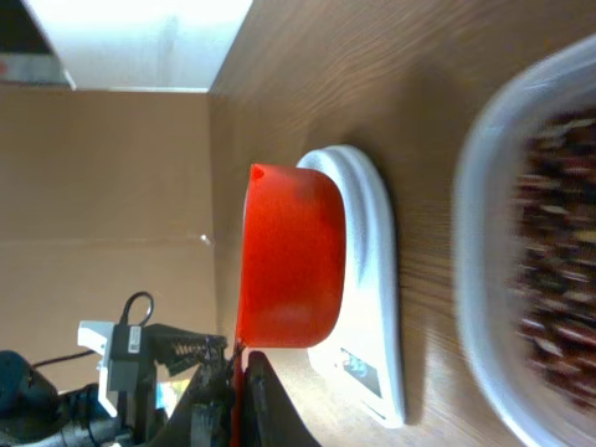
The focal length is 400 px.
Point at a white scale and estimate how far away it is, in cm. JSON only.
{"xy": [354, 358], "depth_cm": 33.7}
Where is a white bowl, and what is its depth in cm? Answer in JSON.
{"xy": [591, 72], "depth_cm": 10.4}
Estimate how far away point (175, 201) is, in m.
1.153
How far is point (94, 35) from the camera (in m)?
0.808
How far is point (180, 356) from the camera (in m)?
0.430
